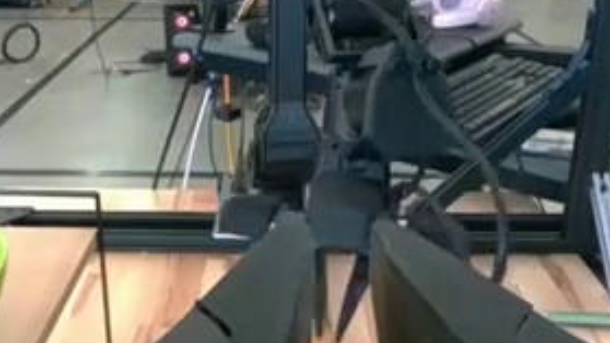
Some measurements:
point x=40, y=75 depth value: 138.0 in
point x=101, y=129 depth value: 117.6 in
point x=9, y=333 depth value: 22.1 in
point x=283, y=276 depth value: 3.3 in
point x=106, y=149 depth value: 111.0 in
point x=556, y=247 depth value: 28.8 in
